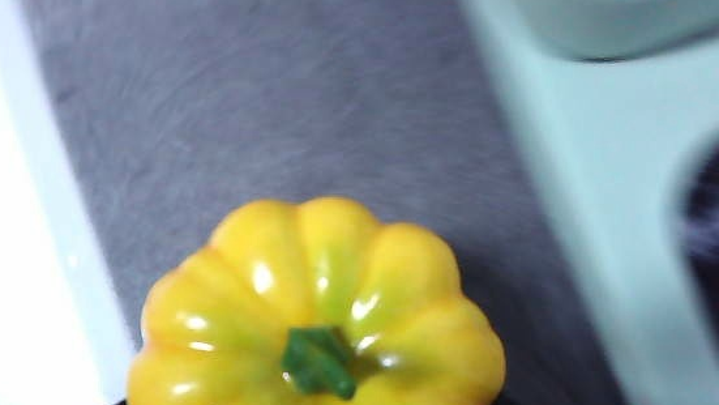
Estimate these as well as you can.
What's the actual width across the green stem? Roughly 1.1 cm
Can you tell how far the green stem is from the camera? Roughly 9.9 cm
